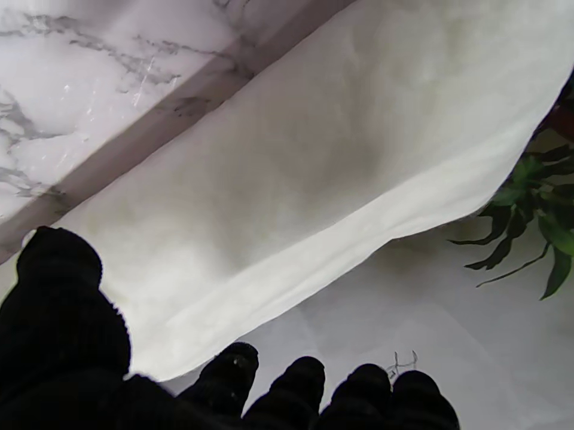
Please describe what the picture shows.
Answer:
A black robotic hand is positioned near a long piece of white fabric lying beside a marble-patterned surface, with a green leafy plant to the right.
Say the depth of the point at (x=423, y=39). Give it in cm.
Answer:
The depth is 15.4 cm.
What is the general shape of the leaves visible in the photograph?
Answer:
Narrow and pointed
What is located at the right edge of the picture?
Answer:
A green plant
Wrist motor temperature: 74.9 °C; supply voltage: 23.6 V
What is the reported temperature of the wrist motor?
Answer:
74.9 °C
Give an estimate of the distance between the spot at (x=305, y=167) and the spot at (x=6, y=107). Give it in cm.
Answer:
Somewhere around 14.6 cm.
